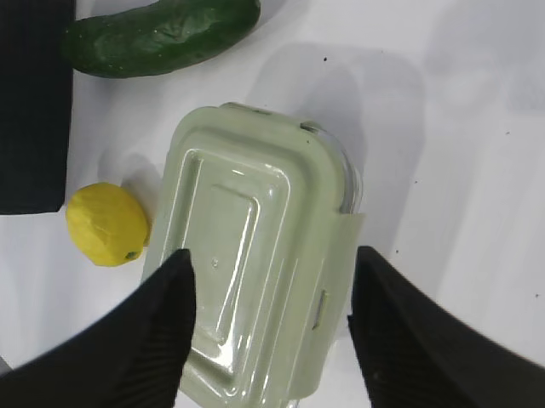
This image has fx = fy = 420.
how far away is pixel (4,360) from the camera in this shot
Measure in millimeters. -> 436mm.
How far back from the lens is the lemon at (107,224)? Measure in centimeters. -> 27.7cm.
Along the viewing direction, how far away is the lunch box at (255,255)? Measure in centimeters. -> 18.4cm.
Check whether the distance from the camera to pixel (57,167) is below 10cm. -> No.
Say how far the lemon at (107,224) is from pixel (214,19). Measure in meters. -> 0.148m.
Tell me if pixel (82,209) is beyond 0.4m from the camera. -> No.
